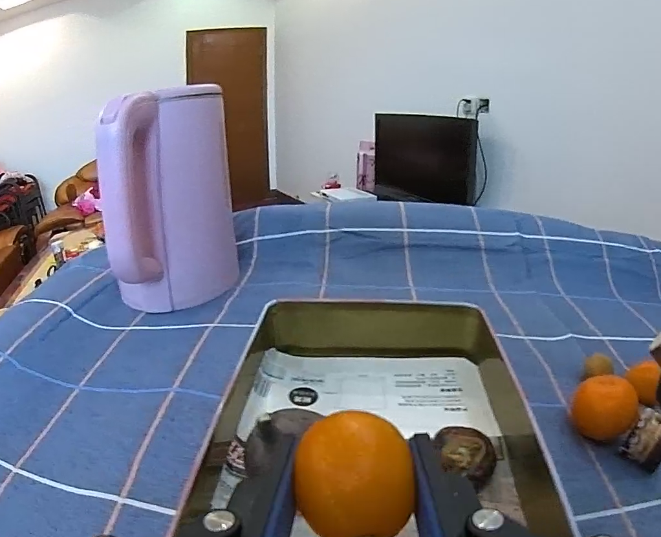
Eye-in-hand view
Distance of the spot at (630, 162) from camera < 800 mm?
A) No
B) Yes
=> A
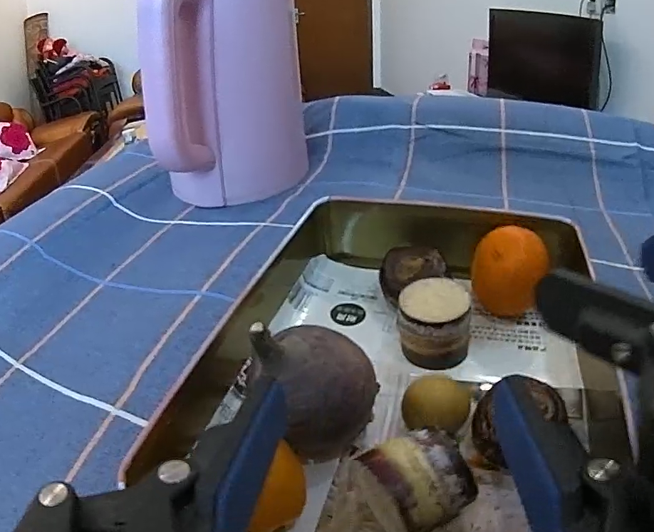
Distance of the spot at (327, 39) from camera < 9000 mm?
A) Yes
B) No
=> A
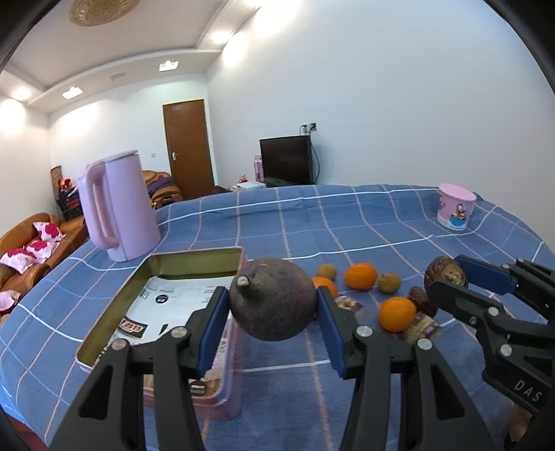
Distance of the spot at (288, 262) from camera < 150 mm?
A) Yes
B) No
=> A
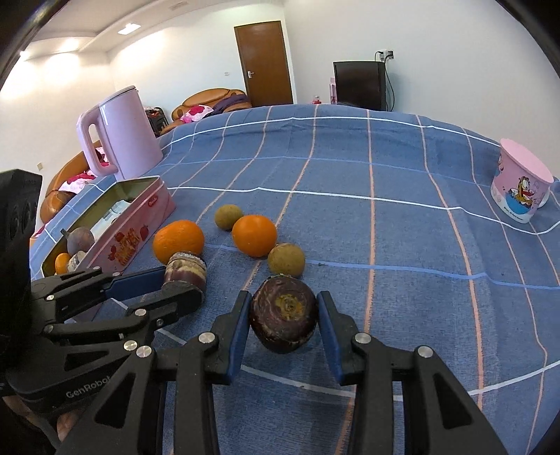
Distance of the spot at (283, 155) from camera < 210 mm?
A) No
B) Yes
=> A
